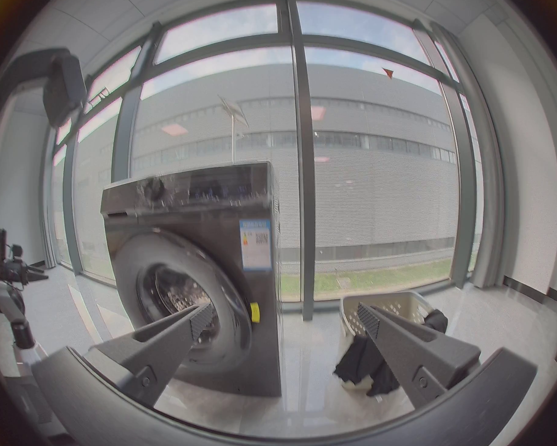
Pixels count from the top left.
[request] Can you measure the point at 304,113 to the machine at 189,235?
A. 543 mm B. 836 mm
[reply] B
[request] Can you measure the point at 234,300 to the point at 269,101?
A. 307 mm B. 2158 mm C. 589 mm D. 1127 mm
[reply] D
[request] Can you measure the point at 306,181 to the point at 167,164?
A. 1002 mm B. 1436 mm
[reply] A
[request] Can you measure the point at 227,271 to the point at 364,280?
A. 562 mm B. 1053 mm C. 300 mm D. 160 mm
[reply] B
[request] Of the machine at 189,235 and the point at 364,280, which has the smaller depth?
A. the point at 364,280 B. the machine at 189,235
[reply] B
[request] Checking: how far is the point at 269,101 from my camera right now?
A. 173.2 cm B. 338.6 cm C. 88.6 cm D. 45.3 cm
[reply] C
